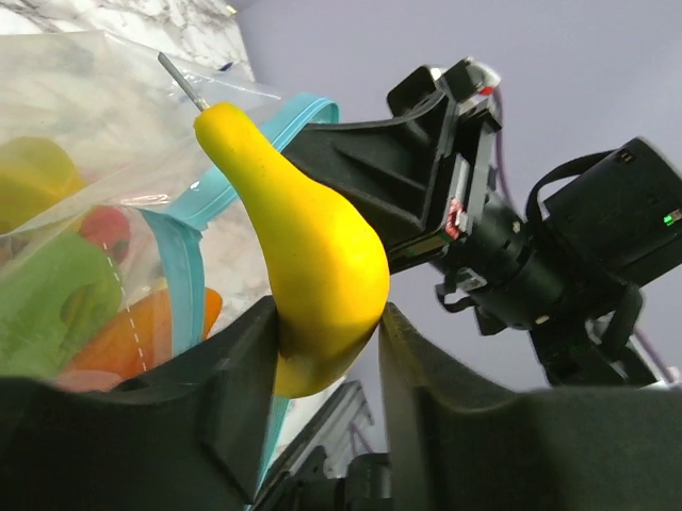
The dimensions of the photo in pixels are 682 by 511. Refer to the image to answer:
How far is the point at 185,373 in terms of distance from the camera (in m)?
0.08

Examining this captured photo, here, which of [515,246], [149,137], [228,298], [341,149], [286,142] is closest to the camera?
[286,142]

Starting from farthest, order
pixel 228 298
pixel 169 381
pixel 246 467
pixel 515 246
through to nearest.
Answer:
pixel 228 298 > pixel 515 246 > pixel 246 467 > pixel 169 381

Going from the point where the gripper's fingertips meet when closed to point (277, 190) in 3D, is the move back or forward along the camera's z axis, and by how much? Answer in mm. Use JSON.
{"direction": "back", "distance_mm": 39}

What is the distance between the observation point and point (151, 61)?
19.62 inches

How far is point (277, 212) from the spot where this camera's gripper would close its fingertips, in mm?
51

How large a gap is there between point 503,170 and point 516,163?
22 millimetres

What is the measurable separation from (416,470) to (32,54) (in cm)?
44.7

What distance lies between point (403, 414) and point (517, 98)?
0.70 meters

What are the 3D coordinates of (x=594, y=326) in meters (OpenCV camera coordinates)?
(0.154, 0.040, 0.254)

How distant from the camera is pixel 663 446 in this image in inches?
1.20

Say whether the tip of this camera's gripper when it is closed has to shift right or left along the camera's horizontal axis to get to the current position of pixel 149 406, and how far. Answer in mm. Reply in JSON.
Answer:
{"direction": "left", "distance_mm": 18}

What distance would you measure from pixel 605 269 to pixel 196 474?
0.24 m

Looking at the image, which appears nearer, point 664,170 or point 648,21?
point 664,170

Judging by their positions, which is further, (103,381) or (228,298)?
(228,298)

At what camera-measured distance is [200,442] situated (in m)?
0.07

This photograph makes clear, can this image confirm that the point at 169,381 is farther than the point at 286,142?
No

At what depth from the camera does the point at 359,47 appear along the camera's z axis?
0.73 metres

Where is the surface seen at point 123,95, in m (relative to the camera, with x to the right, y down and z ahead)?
(-0.234, -0.175, 0.438)

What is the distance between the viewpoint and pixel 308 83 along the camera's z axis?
768mm

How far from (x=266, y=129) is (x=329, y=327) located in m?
0.09

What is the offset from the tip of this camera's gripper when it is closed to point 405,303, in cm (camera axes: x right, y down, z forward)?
(11.8, 6.0, 61.1)

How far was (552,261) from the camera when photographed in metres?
0.25

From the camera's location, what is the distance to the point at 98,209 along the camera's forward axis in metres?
0.20

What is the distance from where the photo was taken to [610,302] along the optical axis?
24.8 centimetres

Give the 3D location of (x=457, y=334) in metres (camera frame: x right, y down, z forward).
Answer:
(0.201, 0.131, 0.737)

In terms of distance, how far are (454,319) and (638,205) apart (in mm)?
541
